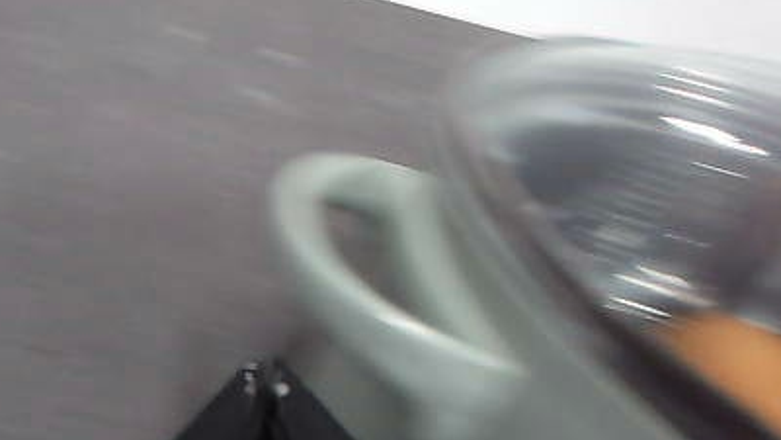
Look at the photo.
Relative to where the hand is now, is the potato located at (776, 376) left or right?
right

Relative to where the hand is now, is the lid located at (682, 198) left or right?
right

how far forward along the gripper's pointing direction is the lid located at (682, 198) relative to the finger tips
17.2 cm

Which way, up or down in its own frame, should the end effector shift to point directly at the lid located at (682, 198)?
down

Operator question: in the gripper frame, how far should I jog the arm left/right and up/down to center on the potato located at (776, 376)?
17.1 cm to the right and 8.4 cm down

